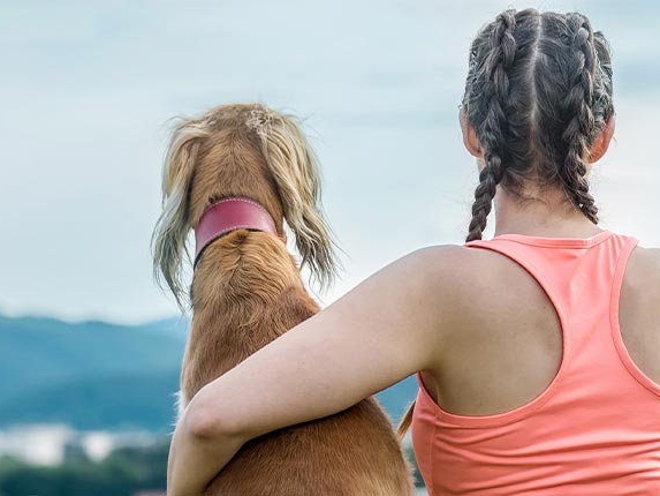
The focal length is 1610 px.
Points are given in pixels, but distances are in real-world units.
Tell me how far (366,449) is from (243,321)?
0.55m

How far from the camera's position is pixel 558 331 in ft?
9.23

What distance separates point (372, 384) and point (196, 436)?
1.14ft

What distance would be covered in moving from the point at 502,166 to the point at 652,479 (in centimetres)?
63

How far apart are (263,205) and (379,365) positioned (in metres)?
1.46

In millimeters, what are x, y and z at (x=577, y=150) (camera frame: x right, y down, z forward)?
(458, -180, 2975)

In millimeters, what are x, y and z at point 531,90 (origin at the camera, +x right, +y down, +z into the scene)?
(370, -289, 2954)

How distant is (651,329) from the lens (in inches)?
115

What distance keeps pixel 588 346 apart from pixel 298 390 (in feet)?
1.68

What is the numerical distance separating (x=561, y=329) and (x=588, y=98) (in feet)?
1.50

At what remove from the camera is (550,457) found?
2848 mm

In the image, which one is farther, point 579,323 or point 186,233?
point 186,233

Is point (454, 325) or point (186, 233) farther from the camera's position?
point (186, 233)

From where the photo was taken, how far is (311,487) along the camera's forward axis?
10.7ft

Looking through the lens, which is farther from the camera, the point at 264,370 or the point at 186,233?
the point at 186,233

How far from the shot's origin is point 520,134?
2.96m

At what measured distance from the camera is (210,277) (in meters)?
3.96

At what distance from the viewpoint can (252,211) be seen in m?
4.12

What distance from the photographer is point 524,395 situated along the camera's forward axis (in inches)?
112

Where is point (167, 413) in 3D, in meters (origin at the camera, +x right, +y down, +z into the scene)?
(-0.44, 0.45, 4.36)

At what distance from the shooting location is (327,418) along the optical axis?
343 cm
